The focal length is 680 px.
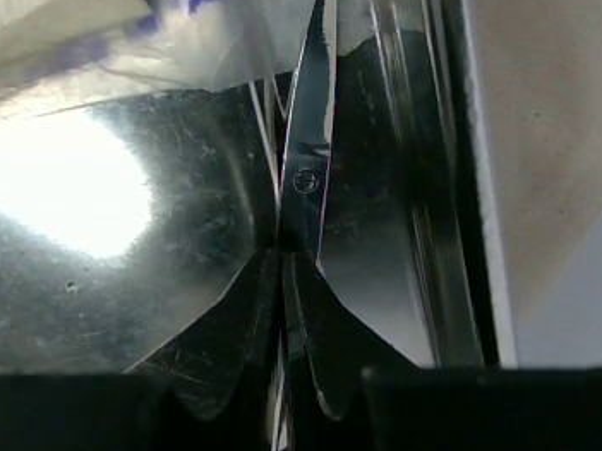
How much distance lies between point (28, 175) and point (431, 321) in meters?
0.10

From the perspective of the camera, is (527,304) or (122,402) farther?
(527,304)

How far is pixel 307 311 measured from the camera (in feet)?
0.34

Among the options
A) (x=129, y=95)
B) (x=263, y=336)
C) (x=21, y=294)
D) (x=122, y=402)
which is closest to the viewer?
(x=122, y=402)

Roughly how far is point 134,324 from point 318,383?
9.7 cm

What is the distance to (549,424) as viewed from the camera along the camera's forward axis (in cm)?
3.4

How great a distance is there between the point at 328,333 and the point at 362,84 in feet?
0.22

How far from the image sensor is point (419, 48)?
0.14 meters

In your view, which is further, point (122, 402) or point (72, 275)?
point (72, 275)

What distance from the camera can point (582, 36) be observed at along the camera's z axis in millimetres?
141

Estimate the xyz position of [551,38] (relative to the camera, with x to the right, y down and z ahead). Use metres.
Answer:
(0.053, -0.040, 0.141)

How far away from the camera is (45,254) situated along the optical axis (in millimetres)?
155

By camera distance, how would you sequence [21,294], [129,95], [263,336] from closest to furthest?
1. [263,336]
2. [129,95]
3. [21,294]

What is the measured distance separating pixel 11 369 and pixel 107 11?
0.10 meters

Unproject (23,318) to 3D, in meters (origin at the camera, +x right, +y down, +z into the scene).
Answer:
(-0.067, 0.022, 0.162)

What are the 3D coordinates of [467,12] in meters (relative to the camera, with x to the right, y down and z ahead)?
(0.033, -0.043, 0.134)

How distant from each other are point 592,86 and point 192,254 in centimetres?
9.6

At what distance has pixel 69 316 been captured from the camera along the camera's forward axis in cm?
16.2

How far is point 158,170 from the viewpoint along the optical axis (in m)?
0.15

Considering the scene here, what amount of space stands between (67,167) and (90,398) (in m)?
0.12

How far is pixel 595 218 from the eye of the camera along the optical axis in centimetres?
15.9

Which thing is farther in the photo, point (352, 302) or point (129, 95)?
point (352, 302)

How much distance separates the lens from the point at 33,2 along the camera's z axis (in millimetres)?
115
